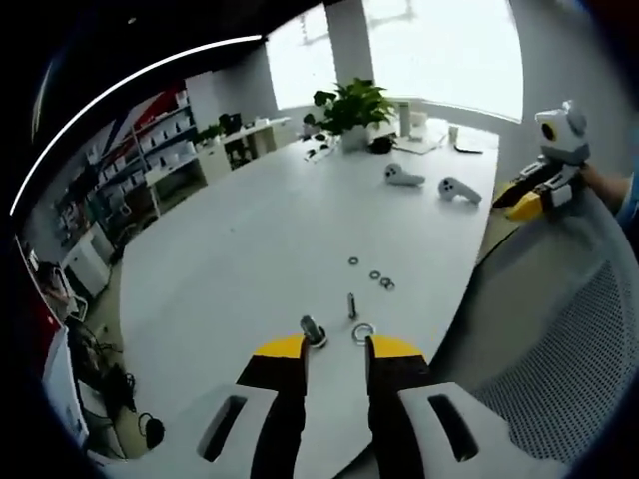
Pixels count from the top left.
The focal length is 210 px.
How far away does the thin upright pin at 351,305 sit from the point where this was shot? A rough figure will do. ~29 cm.
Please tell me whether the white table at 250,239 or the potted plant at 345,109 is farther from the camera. The potted plant.
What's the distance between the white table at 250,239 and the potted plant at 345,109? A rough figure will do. ~70 cm.
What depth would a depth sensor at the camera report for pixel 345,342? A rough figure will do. ~29 cm.
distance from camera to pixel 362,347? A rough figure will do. ~28 cm.
